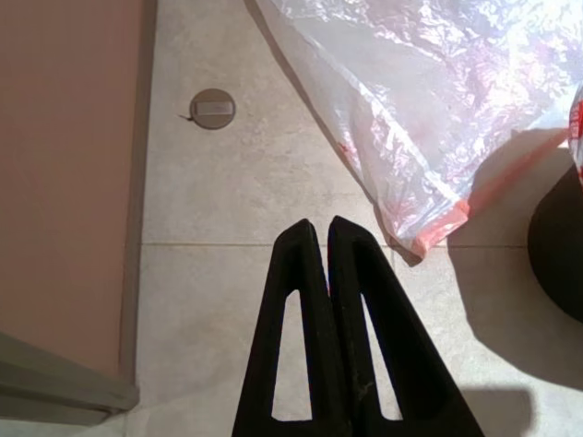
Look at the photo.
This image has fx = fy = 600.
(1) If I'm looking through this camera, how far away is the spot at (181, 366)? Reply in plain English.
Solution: The camera is 677 millimetres from the spot at (181, 366).
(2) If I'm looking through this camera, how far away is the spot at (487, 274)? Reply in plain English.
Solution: The camera is 738 millimetres from the spot at (487, 274).
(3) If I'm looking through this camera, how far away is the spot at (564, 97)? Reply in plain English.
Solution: The camera is 807 millimetres from the spot at (564, 97).
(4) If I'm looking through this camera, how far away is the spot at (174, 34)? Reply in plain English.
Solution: The camera is 820 millimetres from the spot at (174, 34).
